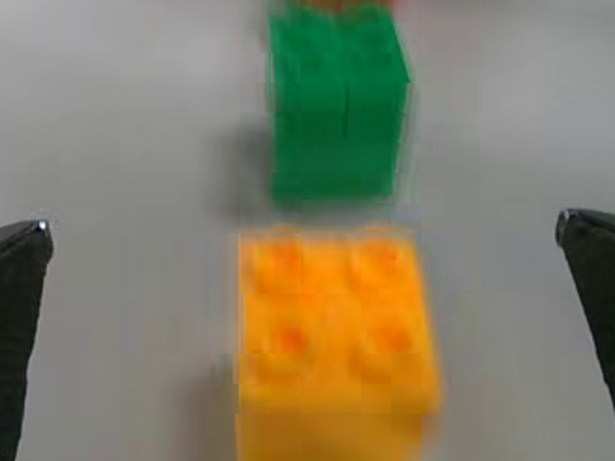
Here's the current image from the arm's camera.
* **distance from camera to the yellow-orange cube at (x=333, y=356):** 11.1 cm.
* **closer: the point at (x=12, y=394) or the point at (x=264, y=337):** The point at (x=12, y=394).
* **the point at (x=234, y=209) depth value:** 17.4 cm.
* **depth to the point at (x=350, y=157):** 16.6 cm.
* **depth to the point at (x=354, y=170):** 16.9 cm.
